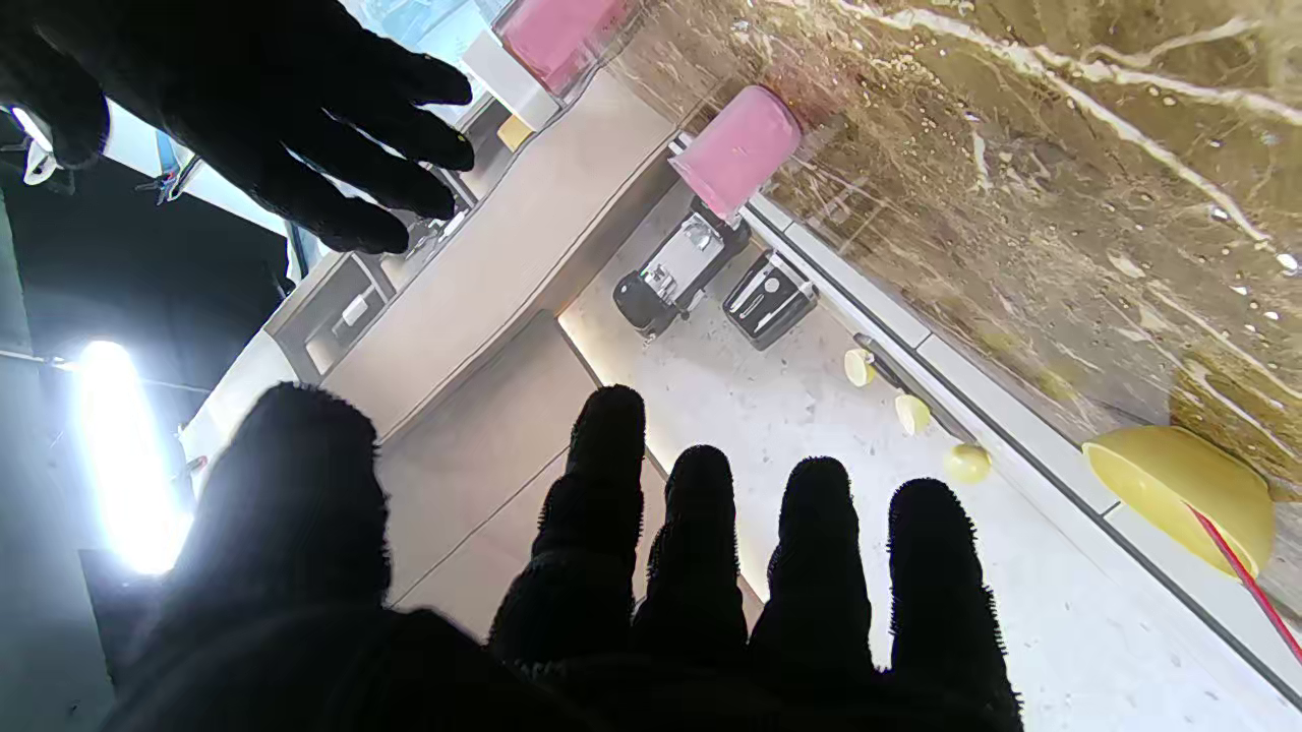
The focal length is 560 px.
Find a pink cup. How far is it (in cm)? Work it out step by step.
Pixel: (744, 145)
Opposite edges: (713, 121), (767, 177)
Span in pixels = sqrt((767 - 713)**2 + (177 - 121)**2) = 78 px
True span ~ 5.6 cm
Depth = focal length * true span / span in pixels = 560 * 5.6 / 78 = 40.2 cm
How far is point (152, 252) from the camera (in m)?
2.560
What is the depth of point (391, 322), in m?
1.016
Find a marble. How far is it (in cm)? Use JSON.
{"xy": [1042, 171], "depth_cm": 21.8}
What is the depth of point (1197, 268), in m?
0.193
